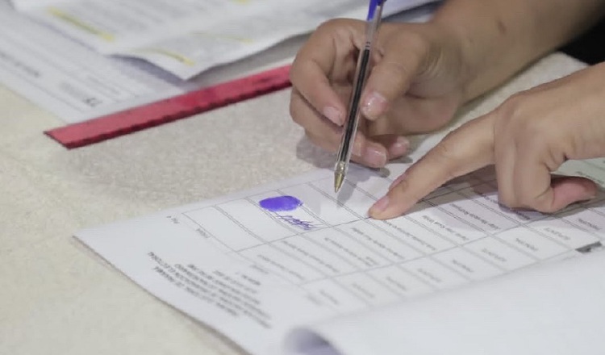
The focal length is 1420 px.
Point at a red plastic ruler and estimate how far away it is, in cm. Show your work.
Pixel: (170, 109)
Edge pixels: (56, 140), (286, 77)
Apparent size = √((286 − 56)² + (140 − 77)²) = 238 px
Real size ≈ 17.5 cm
Distance from the camera = focal length × real size / apparent size = 1420 × 17.5 / 238 = 104.4 cm
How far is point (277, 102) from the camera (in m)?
1.066
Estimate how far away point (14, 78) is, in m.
1.110
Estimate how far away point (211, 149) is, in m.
0.985
